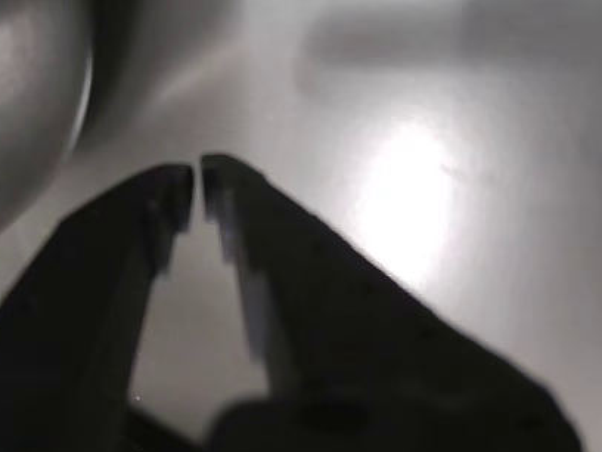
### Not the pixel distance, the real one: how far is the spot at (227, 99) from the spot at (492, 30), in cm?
About 7.0 centimetres

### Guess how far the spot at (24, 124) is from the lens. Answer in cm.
About 13.4 centimetres

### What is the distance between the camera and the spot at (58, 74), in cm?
About 13.8 centimetres

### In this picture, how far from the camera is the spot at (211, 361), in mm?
About 228 millimetres

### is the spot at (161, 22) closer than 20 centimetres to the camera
Yes

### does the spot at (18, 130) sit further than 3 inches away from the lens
Yes

